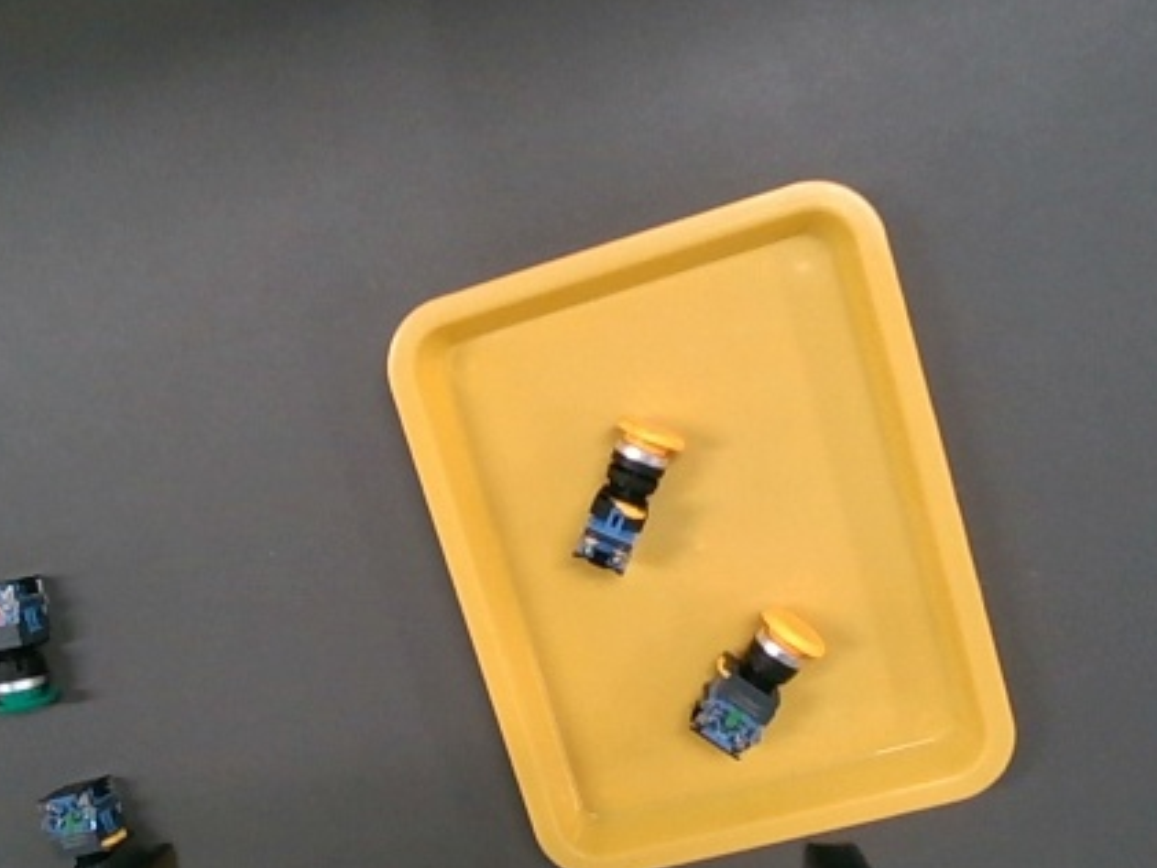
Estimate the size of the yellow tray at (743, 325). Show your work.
Physical size ≈ 33.2 cm
Edge pixels: (618, 244), (795, 836)
Apparent size = sqrt((795 - 618)^2 + (836 - 244)^2) = 618 px
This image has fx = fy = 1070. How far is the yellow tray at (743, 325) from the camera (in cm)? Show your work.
Distance from the camera = focal length * physical size / apparent size = 1070 * 33.2 / 618 = 57.5 cm
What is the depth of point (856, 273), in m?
0.542
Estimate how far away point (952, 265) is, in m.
0.549
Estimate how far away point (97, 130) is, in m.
0.600
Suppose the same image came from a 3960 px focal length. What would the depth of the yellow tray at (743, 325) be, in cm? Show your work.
Distance from the camera = focal length * physical size / apparent size = 3960 * 33.2 / 618 = 212.7 cm
